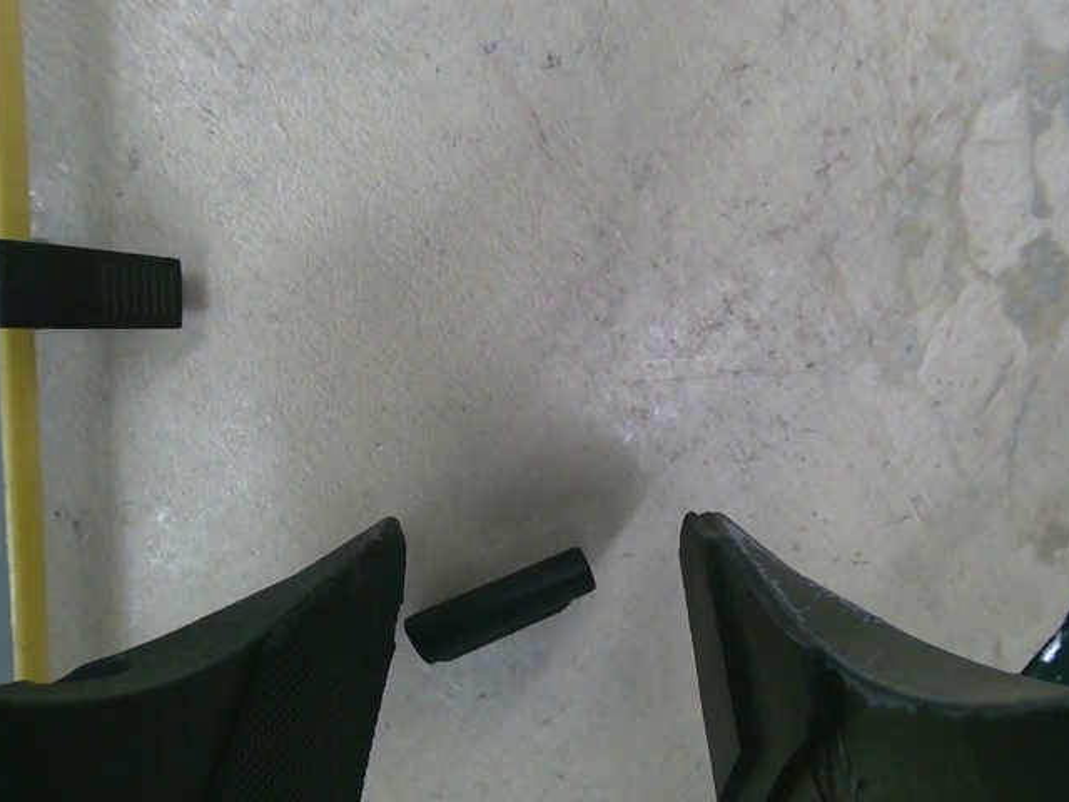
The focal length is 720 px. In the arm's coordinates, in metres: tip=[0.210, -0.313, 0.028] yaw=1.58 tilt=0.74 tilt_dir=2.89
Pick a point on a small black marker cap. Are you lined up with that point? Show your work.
Small black marker cap: at (503, 605)
Spot straight below the gripper: (541, 503)
Error right in the image ≈ -0.009 m
Error up in the image ≈ -0.021 m
Image right, in the arm's axes = (cos(yaw), sin(yaw)) = (cos(1.58), sin(1.58)) = (-0.009, 1.000)
Image up, in the arm's axes = (-sin(yaw), cos(yaw)) = (-1.000, -0.009)
Move = error right · image right + error up · image up = -0.009 · (-0.009, 1.000) + (-0.021) · (-1.000, -0.009) = (0.021, -0.009) m
Target = tip + move = (0.210, -0.313) + (0.021, -0.009) = (0.231, -0.322) m
Length of the move = √(0.021² + (-0.009)²) = 0.023 m
Lined up (within 0.02 m)? 0.023 ≥ 0.02, so no
